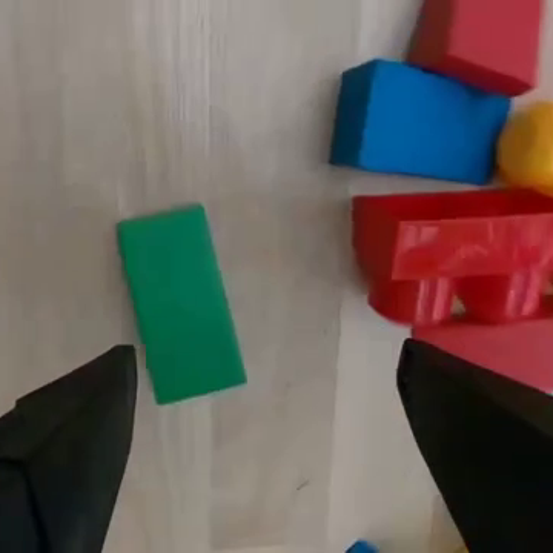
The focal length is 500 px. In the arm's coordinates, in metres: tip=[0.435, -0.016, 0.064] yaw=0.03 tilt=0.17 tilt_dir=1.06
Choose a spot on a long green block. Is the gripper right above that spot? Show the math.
Long green block: pixel (178, 301)
Going straight down, the gripper lands at: (233, 291)
Error right in the image ≈ -0.019 m
Error up in the image ≈ 0.002 m
Image right, in the arm's axes = (cos(yaw), sin(yaw)) = (cos(0.03), sin(0.03)) = (1.000, 0.030)
Image up, in the arm's axes = (-sin(yaw), cos(yaw)) = (-0.030, 1.000)
Move = error right · image right + error up · image up = -0.019 · (1.000, 0.030) + 0.002 · (-0.030, 1.000) = (-0.019, 0.001) m
Goal = tip + move = (0.435, -0.016) + (-0.019, 0.001) = (0.416, -0.015) m
Distance to move = √((-0.019)² + 0.001²) = 0.019 m
Lined up (within 0.02 m)? 0.019 < 0.02, so yes
